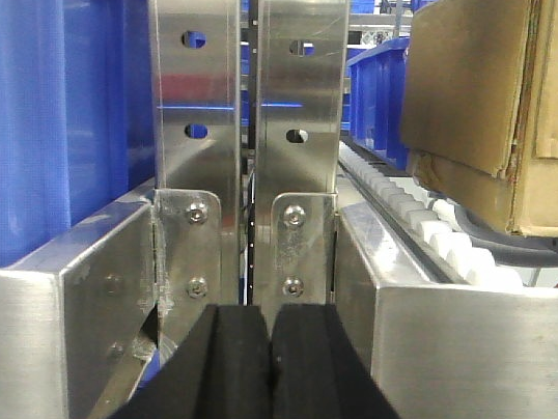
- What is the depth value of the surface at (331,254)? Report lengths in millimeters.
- It's 308 mm away.
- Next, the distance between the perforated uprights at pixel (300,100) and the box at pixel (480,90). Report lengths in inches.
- Around 6.6 in.
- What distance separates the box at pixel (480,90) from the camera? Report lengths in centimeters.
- It's roughly 37.5 cm from the lens.
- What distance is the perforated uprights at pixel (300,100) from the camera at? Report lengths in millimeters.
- Roughly 277 mm.
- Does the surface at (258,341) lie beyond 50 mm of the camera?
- Yes
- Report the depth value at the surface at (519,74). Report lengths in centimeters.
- About 31.8 cm from the camera.
